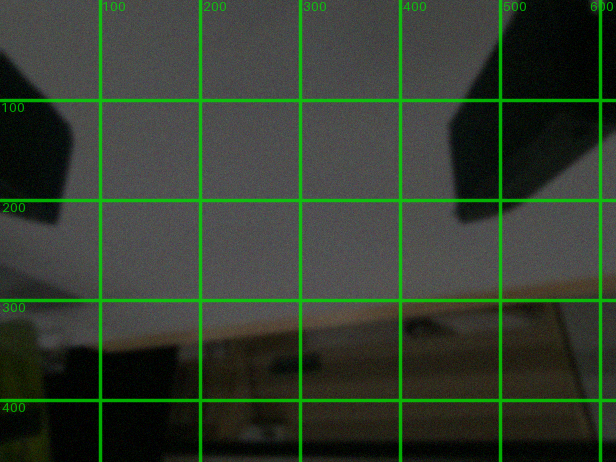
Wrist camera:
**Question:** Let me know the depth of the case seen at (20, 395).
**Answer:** 38.1 cm.

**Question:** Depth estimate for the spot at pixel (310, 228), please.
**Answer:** 30.6 cm.

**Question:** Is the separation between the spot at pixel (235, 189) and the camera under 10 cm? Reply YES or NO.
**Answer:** NO.

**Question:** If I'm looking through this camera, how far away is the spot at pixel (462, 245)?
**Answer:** 31.9 cm.

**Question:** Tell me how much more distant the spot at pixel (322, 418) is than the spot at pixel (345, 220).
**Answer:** 114.2 cm.

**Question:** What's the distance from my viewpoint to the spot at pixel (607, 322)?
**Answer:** 119.0 cm.

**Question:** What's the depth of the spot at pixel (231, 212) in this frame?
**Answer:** 29.2 cm.

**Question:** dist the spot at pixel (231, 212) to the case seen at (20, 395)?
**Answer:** 28.3 cm.

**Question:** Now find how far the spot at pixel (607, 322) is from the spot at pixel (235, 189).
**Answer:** 132.3 cm.

